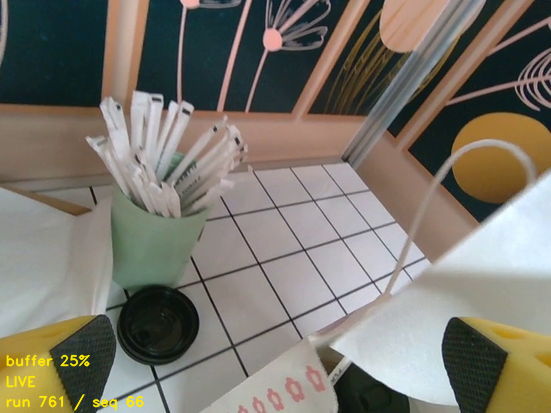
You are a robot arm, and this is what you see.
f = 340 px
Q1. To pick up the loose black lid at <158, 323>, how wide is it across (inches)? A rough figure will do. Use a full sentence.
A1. The breadth of the loose black lid at <158, 323> is about 3 in.

